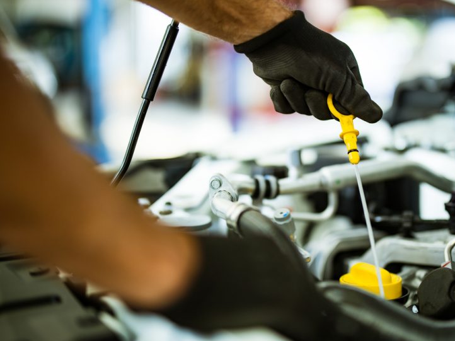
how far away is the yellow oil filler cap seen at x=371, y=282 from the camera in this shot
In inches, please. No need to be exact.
Approximately 42 in.
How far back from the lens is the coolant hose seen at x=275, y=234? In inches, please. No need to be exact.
Approximately 36 in.
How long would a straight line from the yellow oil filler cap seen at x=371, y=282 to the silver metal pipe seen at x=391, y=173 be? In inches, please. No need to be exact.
Approximately 16 in.
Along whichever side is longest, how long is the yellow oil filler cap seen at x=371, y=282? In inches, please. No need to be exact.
Approximately 3 in.
